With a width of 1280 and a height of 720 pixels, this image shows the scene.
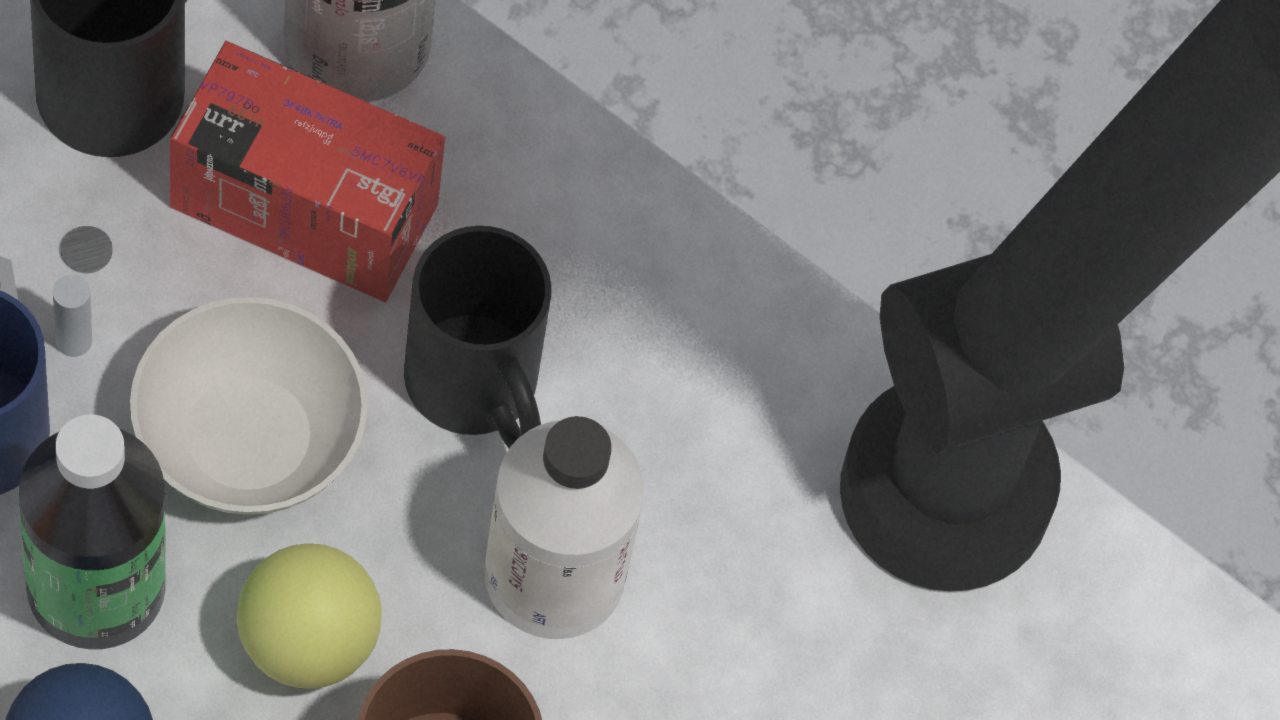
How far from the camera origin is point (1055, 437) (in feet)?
10.325

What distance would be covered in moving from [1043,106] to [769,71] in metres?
0.193

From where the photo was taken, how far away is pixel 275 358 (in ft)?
7.376

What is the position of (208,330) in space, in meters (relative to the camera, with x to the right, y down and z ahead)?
(-0.207, -0.014, 2.236)

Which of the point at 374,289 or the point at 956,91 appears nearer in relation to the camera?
the point at 374,289

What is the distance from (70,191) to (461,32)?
21.4 cm

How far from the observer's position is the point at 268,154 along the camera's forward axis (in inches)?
87.62

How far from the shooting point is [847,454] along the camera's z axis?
2232mm

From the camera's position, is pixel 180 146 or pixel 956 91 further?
pixel 956 91

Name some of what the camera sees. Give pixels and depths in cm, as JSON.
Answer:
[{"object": "bottle", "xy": [93, 534], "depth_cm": 208.2}, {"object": "mug", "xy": [477, 332], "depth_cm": 227.2}]

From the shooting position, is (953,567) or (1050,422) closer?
(953,567)

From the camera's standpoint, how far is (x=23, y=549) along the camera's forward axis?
2.144m

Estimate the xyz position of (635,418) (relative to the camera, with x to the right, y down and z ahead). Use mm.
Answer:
(-2, 28, 2264)

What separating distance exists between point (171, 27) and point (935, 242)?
1075mm

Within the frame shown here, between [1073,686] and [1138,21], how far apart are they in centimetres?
114.8

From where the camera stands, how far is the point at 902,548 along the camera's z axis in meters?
2.211

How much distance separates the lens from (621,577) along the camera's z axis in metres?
2.183

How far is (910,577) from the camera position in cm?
223.0
